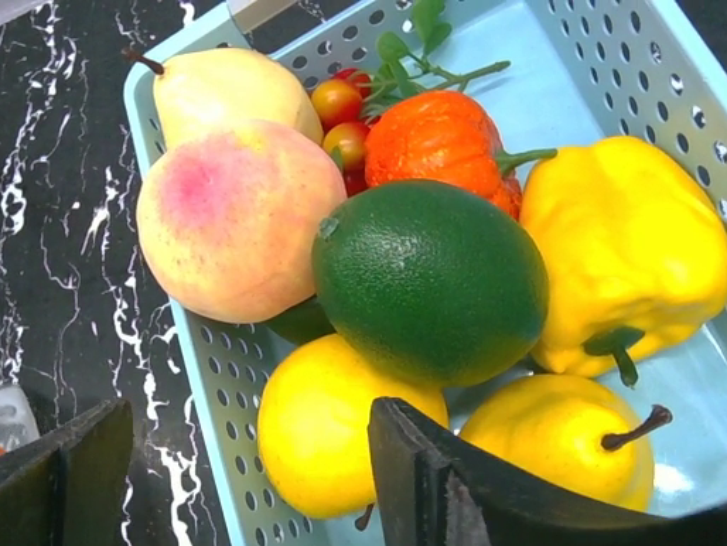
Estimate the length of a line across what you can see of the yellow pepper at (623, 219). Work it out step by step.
True span ≈ 8.2 cm
Opposite edges: (616, 138), (636, 358)
Span in the image = sqrt((636 - 616)^2 + (358 - 138)^2) = 221 px
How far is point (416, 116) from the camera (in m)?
0.221
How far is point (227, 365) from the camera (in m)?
0.251
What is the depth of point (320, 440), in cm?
20.4
